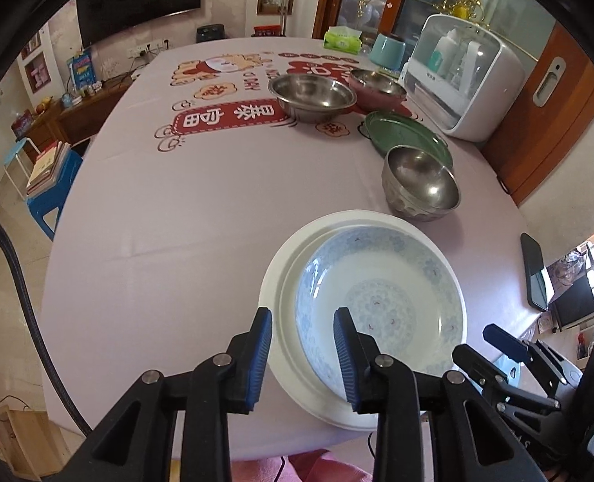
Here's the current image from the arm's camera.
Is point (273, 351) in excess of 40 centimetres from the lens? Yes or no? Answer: No.
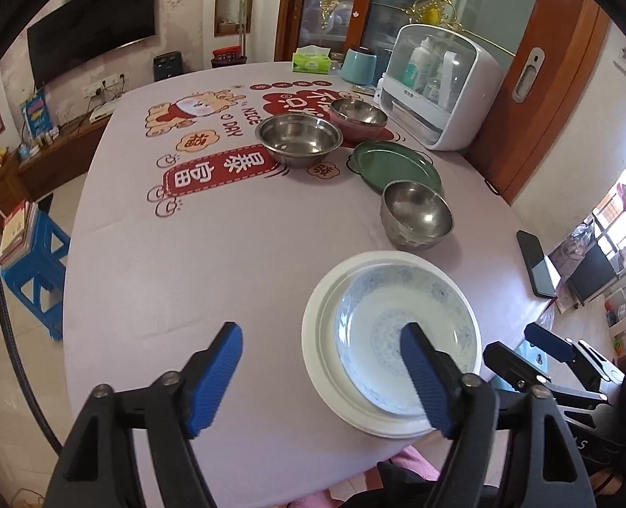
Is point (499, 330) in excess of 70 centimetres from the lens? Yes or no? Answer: No.
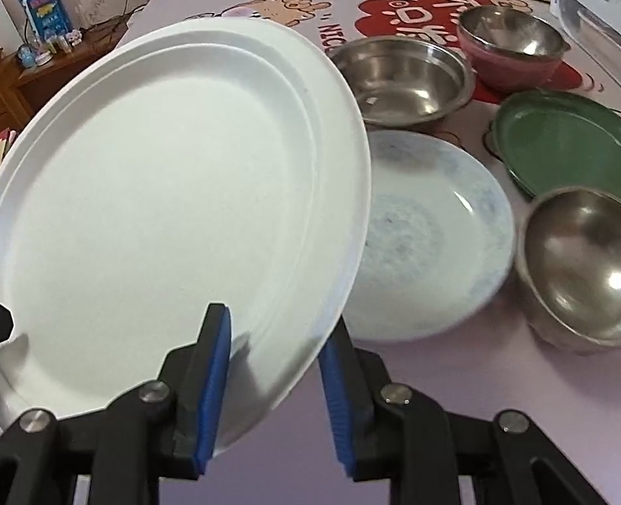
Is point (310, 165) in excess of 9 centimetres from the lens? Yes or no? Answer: Yes.
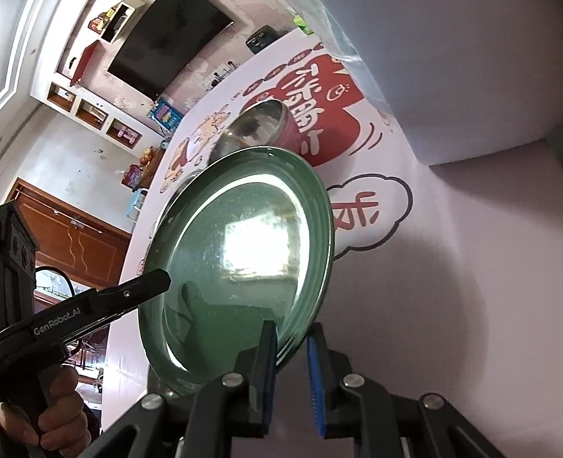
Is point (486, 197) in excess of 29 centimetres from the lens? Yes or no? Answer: No.
